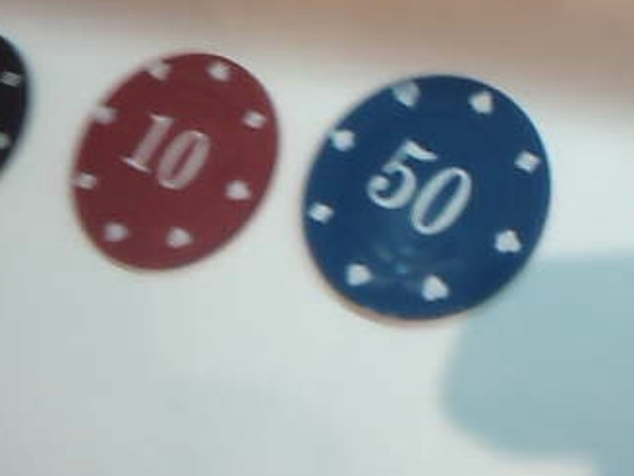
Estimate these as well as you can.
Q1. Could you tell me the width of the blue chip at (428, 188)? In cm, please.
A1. 3.7 centimeters.

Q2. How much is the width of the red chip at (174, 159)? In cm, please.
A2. 3.9 centimeters.

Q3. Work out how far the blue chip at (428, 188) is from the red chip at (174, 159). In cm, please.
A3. 4.5 centimeters.

